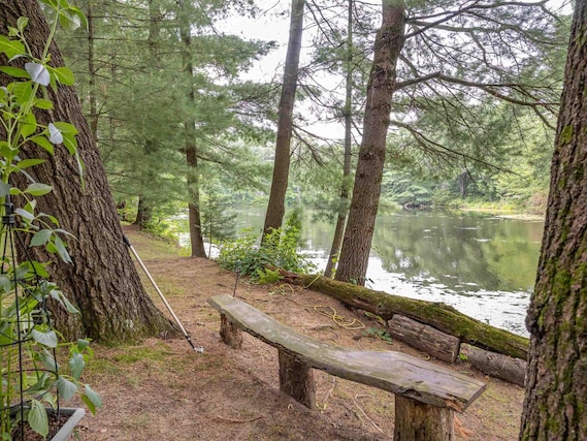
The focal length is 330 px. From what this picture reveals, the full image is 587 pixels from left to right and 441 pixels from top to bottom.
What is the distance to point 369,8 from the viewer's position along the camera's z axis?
471cm

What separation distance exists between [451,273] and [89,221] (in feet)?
30.2

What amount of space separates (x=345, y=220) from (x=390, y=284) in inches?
83.2

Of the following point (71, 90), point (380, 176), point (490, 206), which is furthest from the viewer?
point (490, 206)

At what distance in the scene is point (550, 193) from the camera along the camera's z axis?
0.92 metres

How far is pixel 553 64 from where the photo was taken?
3491mm

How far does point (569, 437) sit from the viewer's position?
788mm

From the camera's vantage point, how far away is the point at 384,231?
16.5m

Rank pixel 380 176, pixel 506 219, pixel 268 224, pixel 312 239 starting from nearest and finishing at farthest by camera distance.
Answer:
pixel 380 176 < pixel 268 224 < pixel 312 239 < pixel 506 219

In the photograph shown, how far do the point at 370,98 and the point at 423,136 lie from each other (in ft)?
4.29

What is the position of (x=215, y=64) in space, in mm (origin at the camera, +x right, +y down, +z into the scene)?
(-1457, -2897, 6209)

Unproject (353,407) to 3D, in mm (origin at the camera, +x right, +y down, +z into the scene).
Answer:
(363, 1130, 2010)

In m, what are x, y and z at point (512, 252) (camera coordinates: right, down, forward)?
(7.40, 1.08, 11.17)

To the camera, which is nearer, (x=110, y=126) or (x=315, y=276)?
(x=315, y=276)

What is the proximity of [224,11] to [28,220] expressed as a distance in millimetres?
6001

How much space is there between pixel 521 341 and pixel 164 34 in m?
7.63

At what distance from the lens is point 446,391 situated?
1300 millimetres

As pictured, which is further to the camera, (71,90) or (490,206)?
(490,206)

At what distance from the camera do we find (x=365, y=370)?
4.93ft

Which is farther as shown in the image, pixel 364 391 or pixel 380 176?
pixel 380 176

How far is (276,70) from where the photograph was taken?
5856 mm

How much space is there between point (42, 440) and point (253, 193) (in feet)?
23.0

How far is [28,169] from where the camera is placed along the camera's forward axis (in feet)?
5.67
